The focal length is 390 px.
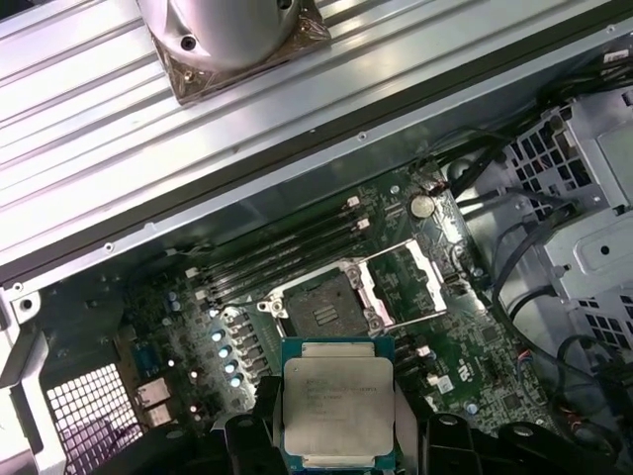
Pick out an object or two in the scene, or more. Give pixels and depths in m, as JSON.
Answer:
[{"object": "socket", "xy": [324, 305], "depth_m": 0.334}]

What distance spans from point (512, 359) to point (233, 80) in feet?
1.165

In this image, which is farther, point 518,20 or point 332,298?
point 518,20

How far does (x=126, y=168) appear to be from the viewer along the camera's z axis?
14.66 inches

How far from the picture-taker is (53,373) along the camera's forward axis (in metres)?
0.238

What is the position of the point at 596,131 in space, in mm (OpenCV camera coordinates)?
(191, -75, 263)

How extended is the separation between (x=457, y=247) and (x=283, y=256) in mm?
151

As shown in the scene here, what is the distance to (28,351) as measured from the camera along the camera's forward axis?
206 millimetres

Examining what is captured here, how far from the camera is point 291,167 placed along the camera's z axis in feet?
0.643

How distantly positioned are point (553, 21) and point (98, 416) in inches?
19.51

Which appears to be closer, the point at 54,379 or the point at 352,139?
the point at 352,139

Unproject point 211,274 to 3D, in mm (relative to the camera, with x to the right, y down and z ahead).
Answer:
(-88, 28, 336)

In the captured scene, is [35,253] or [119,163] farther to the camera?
[119,163]

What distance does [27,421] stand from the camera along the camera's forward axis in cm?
20.5

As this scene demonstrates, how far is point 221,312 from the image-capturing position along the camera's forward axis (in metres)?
0.338

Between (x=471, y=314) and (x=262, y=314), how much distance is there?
0.179 meters

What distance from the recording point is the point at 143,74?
0.378 m

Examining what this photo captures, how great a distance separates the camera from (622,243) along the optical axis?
0.838 ft
